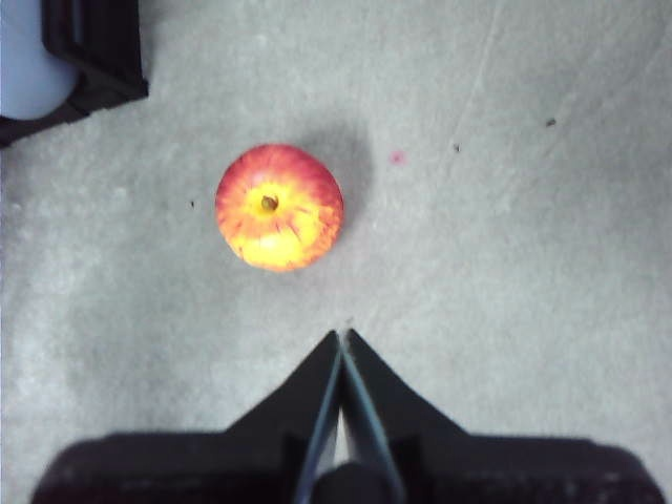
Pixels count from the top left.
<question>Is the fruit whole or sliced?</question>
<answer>Whole</answer>
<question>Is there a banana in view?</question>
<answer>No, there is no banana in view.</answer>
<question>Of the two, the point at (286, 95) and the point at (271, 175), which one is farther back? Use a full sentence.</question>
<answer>Of the point at (286, 95) and the point at (271, 175), the one with the larger depth is the point at (286, 95).</answer>
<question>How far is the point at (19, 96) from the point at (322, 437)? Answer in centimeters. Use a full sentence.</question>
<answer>The estimated distance from the point at (322, 437) to the point at (19, 96) is 33.9 cm.</answer>
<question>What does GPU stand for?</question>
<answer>Graphics processing unit</answer>
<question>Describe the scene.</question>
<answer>A red and yellow apple sits on a grey, slightly marked surface. Dark gripper fingers reach in from the bottom edge, and part of a black object with a pale blue-grey rounded shape shows at the top left.</answer>
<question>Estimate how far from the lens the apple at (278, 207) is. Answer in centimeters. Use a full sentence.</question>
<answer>Measured from the camera, the apple at (278, 207) is 26.6 cm away.</answer>
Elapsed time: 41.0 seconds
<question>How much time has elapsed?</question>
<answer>The elapsed time is 41.0 seconds.</answer>
